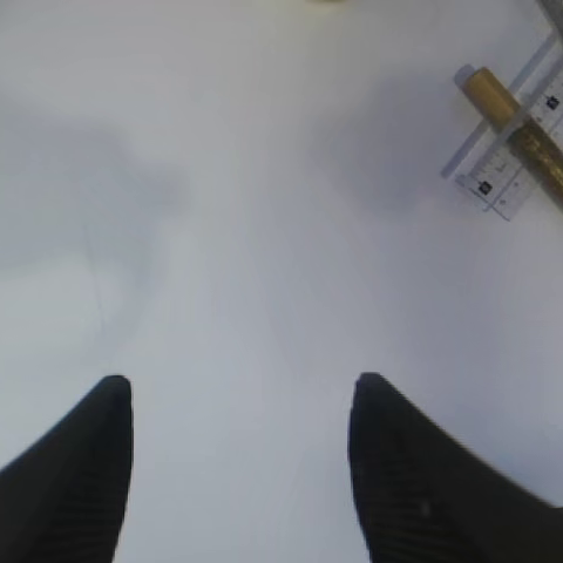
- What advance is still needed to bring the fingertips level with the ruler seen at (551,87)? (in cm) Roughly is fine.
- 18 cm.
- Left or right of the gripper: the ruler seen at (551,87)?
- Right.
